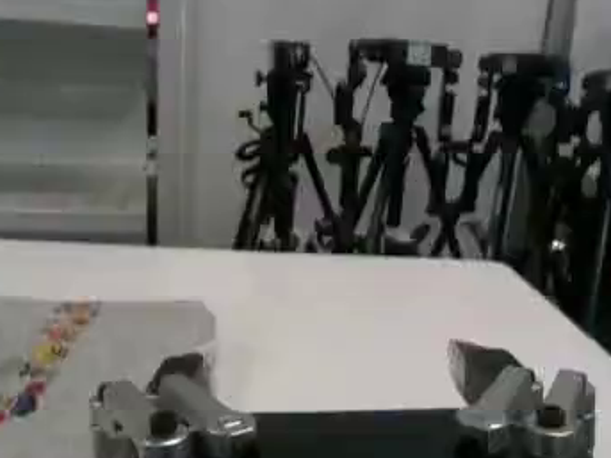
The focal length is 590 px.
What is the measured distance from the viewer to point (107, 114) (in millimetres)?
1409

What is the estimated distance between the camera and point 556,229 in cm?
134.0

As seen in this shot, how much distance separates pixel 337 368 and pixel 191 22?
1.293 meters

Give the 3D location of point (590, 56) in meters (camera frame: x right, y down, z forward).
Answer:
(0.875, -0.529, 1.780)

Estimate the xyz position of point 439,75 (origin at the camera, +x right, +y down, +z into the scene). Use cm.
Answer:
(35.5, -40.5, 155.6)

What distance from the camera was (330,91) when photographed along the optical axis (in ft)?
5.450

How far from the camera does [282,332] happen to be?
0.528 metres

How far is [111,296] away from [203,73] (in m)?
1.106

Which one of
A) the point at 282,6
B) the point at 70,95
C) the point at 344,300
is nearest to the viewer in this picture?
the point at 344,300

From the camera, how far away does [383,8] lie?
1.668 meters

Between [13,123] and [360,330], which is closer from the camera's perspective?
[360,330]

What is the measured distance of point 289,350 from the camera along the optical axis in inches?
19.64

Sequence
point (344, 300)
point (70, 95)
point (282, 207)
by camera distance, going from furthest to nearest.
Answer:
1. point (70, 95)
2. point (282, 207)
3. point (344, 300)

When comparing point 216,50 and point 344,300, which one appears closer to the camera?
point 344,300

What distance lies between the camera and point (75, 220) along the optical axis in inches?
42.58

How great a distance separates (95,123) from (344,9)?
74.5 centimetres

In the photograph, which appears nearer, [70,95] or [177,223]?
[70,95]

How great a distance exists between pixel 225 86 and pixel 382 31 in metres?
0.478

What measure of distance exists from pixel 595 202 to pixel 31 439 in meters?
1.339

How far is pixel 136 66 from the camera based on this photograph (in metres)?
1.387

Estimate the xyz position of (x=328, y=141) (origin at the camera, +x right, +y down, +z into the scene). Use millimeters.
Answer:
(66, -244, 1662)

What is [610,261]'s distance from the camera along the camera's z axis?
4.376 ft

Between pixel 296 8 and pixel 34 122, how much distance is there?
0.737m
